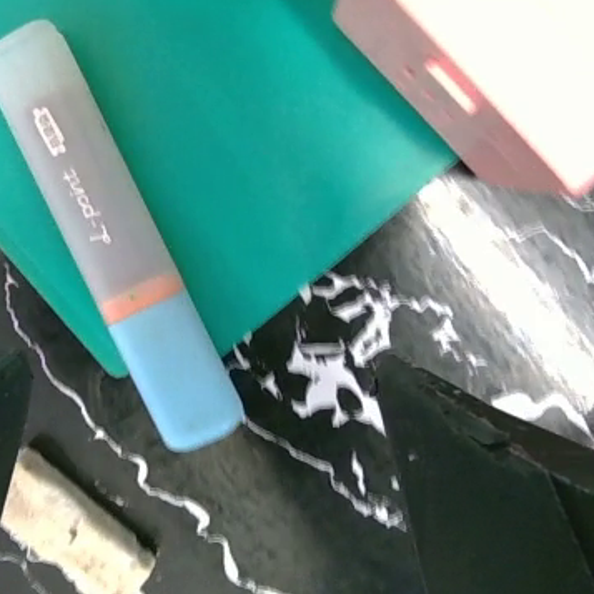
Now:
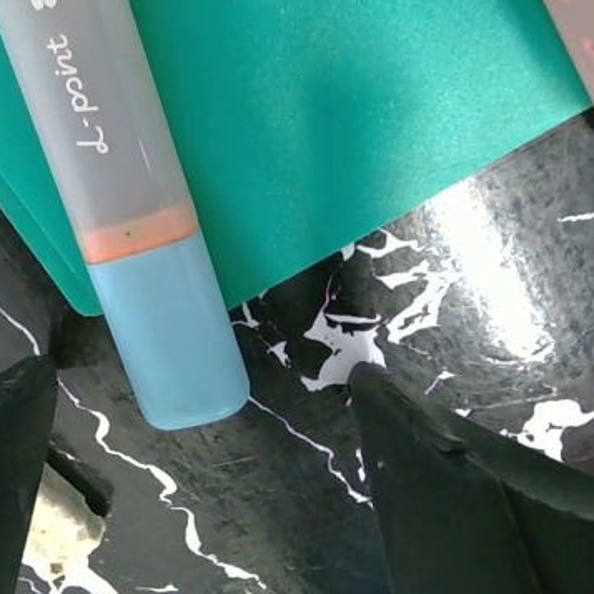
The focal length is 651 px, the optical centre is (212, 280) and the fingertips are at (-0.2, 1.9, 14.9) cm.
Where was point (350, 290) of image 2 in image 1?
[315, 327]
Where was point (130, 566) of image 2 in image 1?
out of view
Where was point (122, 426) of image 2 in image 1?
[157, 469]
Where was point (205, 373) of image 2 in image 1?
[201, 394]
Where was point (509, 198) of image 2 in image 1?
[419, 236]
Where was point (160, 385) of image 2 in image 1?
[171, 410]
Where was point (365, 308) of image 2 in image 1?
[330, 341]
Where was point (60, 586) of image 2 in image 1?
out of view
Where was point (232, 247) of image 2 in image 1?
[214, 303]
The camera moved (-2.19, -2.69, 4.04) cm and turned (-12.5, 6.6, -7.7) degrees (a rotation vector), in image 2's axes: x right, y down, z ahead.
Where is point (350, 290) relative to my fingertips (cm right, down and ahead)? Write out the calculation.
In image 1: (315, 327)
Lens distortion: small
Corrected for the turn = (315, 327) rotated by (12.5, -6.6, 7.7) degrees = (242, 193)
Shift in x = 242 - 350 = -108 px
Pixels from centre = 242 - 212 = 30 px
Depth = (focal length · move right - pixels from centre · move ahead) / shift = (651 · (-2.19) - 30 · 4.04) / (-108) = (-1425.69 - 121.2) / (-108) = -1546.89 / (-108) = 14.3 cm
Right of the camera = (x - centre x) · depth / focal length = (350 - 212) · 14.3 / 651 = 3.0 cm
Down from the camera = (y - centre y) · depth / focal length = (290 - 280) · 14.3 / 651 = 0.2 cm
Offset = (right, down, depth) - fingertips = (3.0, 0.2, 14.3) - (-0.2, 1.9, 14.9) = (3.2, -1.7, -0.6) cm
Between the fingers? maybe
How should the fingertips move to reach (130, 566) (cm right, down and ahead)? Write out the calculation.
In image 1: out of view, so can't triangulate
Depth ≈ 17.9 cm
Right of the camera = (x - centre x) · depth / focal length = (130 - 212) · 17.9 / 651 = -2.3 cm
Down from the camera = (y - centre y) · depth / focal length = (566 - 280) · 17.9 / 651 = 7.9 cm
Offset = (right, down, depth) - fingertips = (-2.3, 7.9, 17.9) - (-0.2, 1.9, 14.9) = (-2.1, 6.0, 3.0) cm
Between the fingers? no
